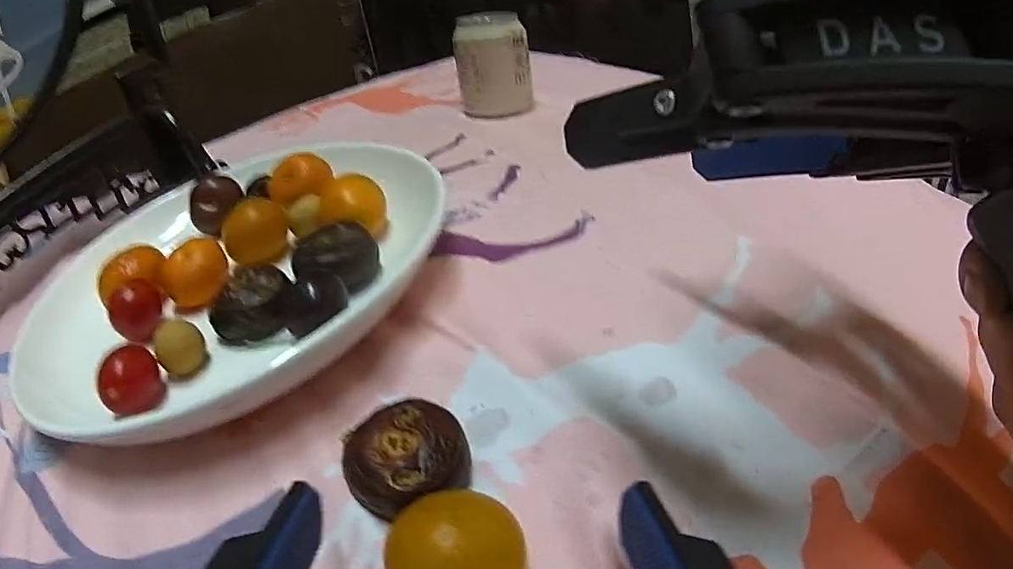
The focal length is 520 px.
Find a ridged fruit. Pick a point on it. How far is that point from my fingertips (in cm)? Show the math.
Where the fingertips would meet: pixel (467, 488), depth ≈ 13.1 cm
Ridged fruit: pixel (407, 459), depth ≈ 15.1 cm
Ahead = object depth - fingertip depth = 15.1 - 13.1 = 2.0 cm
Right of the fingertips ≈ -1.8 cm
Down from the fingertips ≈ -0.3 cm
Straight-line distance = sqrt(ahead^2 + right^2 + down^2) = sqrt(2.0^2 + (-1.8)^2 + (-0.3)^2) = 2.7 cm
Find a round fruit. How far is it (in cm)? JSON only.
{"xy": [454, 559], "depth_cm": 11.6}
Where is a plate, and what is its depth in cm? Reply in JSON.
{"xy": [70, 400], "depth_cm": 20.0}
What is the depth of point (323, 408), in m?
0.194
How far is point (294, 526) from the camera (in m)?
0.099
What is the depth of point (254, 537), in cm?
9.1
